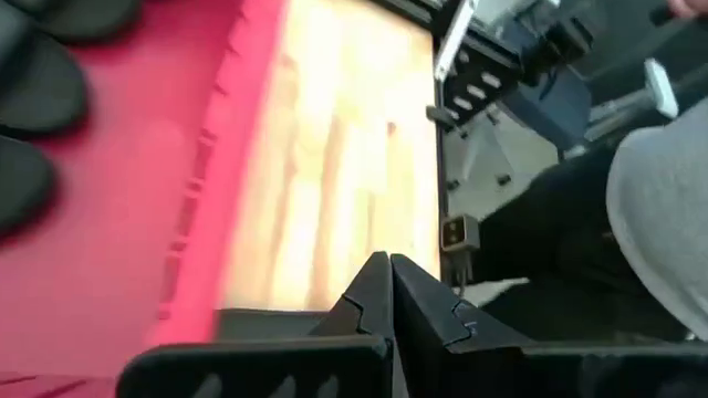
What's the distance from my viewpoint to the surface at column 76, row 240? 305mm
How far is it from the surface at column 77, row 49 over to the surface at column 579, row 207? 793mm
How much distance lies between the surface at column 40, row 18 and the surface at column 415, row 306, point to point? 442mm
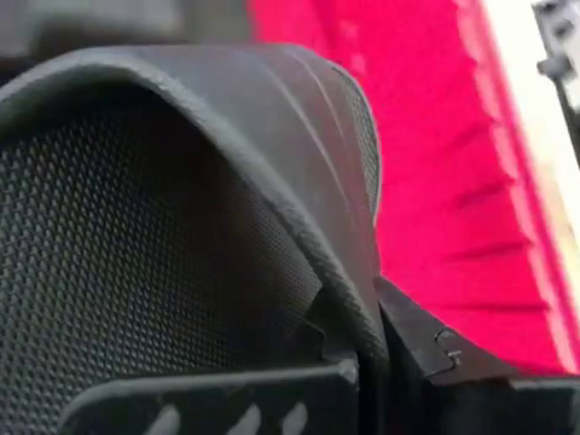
What's the distance from my viewpoint to the surface at column 532, row 334? 183mm
How far is it from the surface at column 550, row 326 over to the surface at column 487, row 119? 106mm
How much distance lies between the surface at column 572, row 369 and the surface at column 532, row 334, point to point? 22mm
